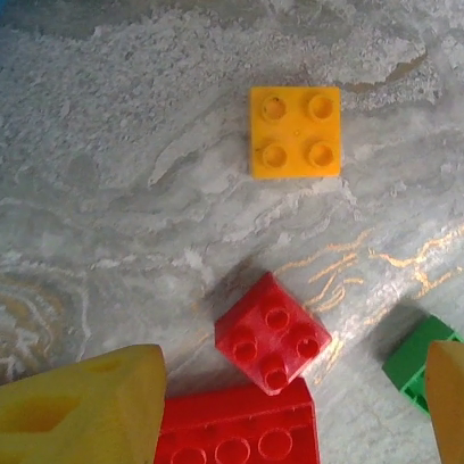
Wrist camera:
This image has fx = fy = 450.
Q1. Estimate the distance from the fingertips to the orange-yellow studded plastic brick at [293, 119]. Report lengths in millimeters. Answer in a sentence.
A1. I estimate 88 millimetres.

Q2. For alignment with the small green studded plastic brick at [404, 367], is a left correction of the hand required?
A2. no

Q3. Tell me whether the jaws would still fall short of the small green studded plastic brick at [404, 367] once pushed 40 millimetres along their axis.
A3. yes

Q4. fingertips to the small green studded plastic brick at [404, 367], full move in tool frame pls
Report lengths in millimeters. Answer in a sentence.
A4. It's 44 millimetres right, 64 millimetres down and 63 millimetres forward.

